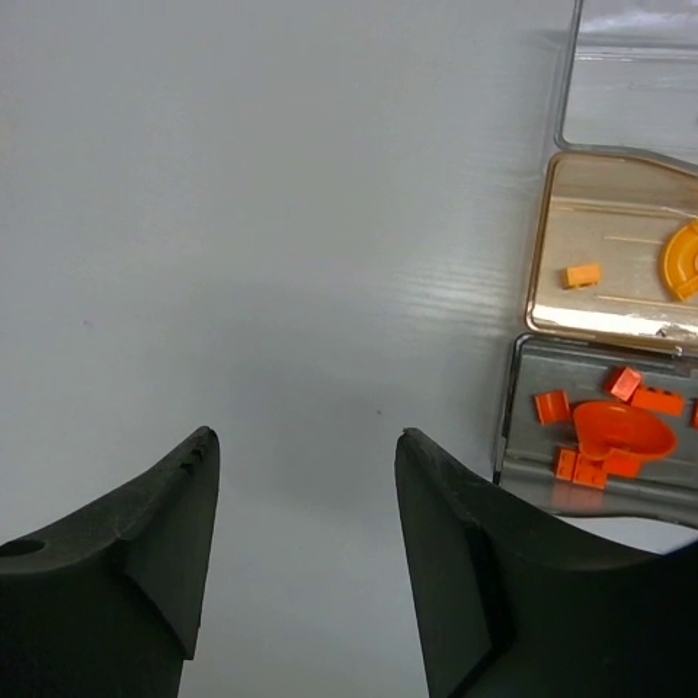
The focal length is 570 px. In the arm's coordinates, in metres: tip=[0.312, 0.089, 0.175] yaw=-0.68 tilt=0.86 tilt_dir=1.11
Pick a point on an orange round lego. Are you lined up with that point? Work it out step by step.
Orange round lego: at (608, 428)
Spot straight below the gripper: (389, 390)
Error right in the picture ≈ 0.113 m
Error up in the picture ≈ -0.017 m
Picture right, in the arm's axes = (cos(yaw), sin(yaw)) = (cos(-0.68), sin(-0.68)) = (0.778, -0.629)
Picture up, in the arm's axes = (-sin(yaw), cos(yaw)) = (0.629, 0.778)
Move = error right · picture right + error up · picture up = 0.113 · (0.778, -0.629) + (-0.017) · (0.629, 0.778) = (0.077, -0.084) m
New position = tip + move = (0.312, 0.089) + (0.077, -0.084) = (0.389, 0.005) m
Length of the move = √(0.077² + (-0.084)²) = 0.114 m
Lined up (within 0.02 m)? 0.114 ≥ 0.02, so no
